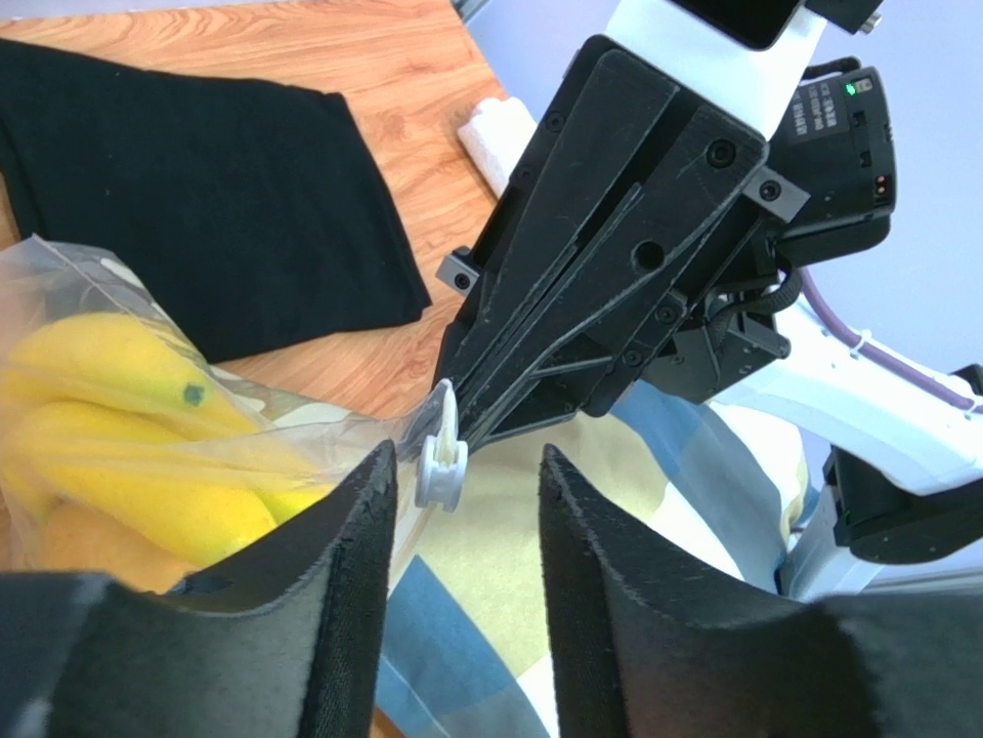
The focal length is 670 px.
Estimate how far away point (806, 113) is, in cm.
24.1
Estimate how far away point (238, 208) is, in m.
0.481
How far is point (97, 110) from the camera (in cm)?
42.7
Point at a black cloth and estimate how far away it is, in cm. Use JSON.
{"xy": [204, 175], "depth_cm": 46.9}
